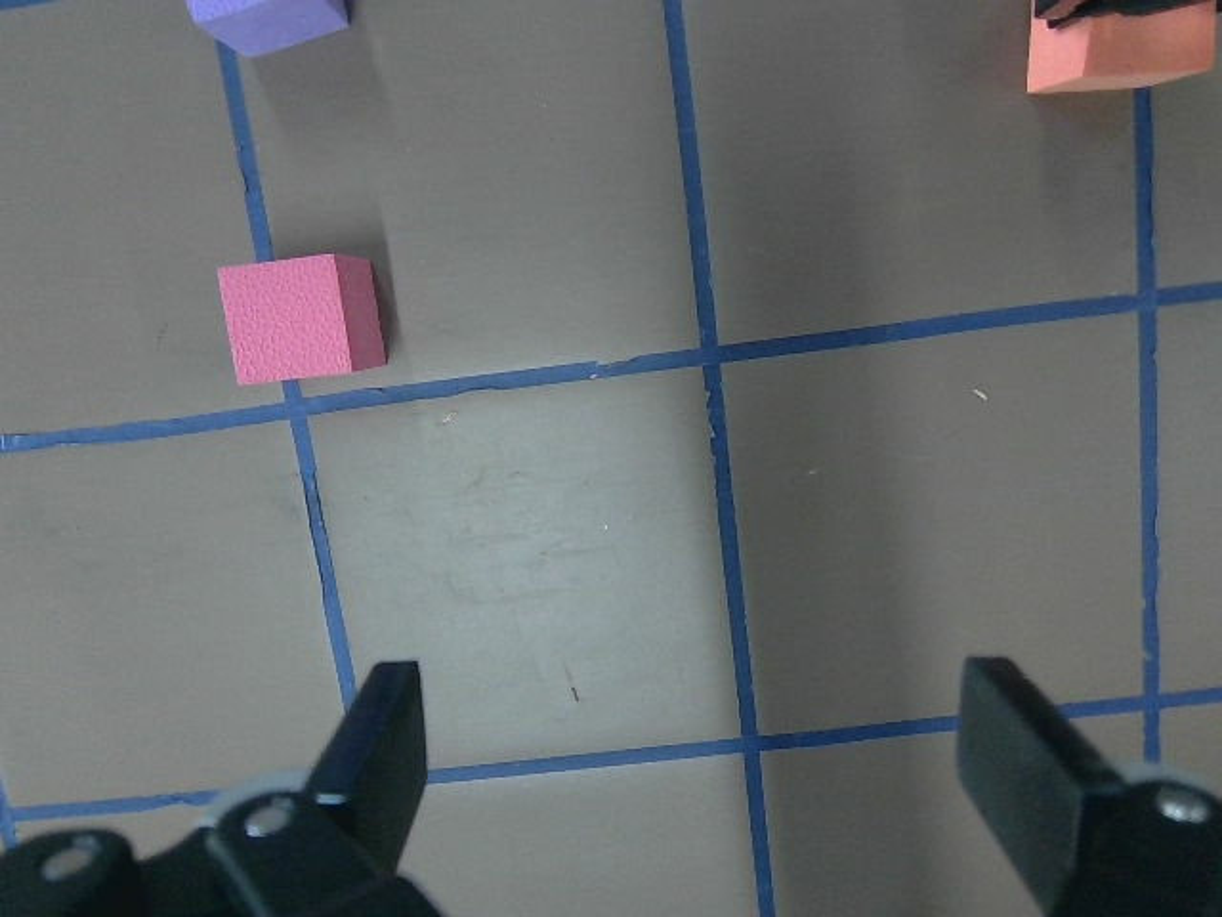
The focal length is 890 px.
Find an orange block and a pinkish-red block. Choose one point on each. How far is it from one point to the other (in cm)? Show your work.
Orange block: at (1100, 52), depth ≈ 41.0 cm
Pinkish-red block: at (298, 314), depth ≈ 44.4 cm
Offset in the image plane ≈ 39.8 cm
Depth offset = 44.4 - 41.0 = 3.4 cm
Distance = √(offset in the image plane² + depth offset²) = √(39.8² + 3.4²) = 39.9 cm
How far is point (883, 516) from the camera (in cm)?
51.7
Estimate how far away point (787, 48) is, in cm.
47.1
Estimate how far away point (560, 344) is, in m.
0.504
